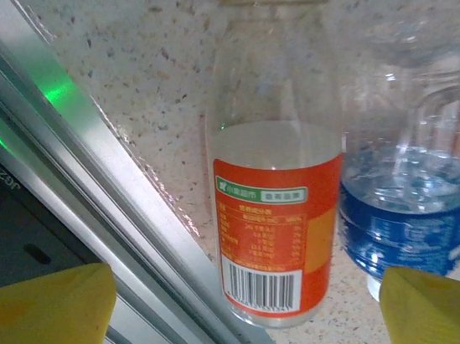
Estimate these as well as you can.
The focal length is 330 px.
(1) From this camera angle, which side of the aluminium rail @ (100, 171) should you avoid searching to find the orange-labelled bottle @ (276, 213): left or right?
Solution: left
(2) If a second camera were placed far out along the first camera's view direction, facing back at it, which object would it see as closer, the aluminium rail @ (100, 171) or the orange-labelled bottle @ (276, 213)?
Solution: the aluminium rail
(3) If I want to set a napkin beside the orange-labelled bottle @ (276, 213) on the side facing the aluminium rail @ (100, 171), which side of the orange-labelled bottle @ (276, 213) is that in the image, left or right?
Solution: left
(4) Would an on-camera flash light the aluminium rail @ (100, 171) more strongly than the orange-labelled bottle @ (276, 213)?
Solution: no
